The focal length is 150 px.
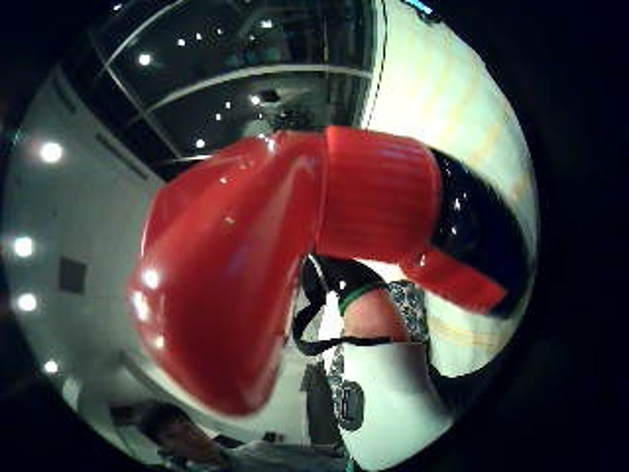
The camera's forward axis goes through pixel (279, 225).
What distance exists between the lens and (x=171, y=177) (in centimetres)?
287.7
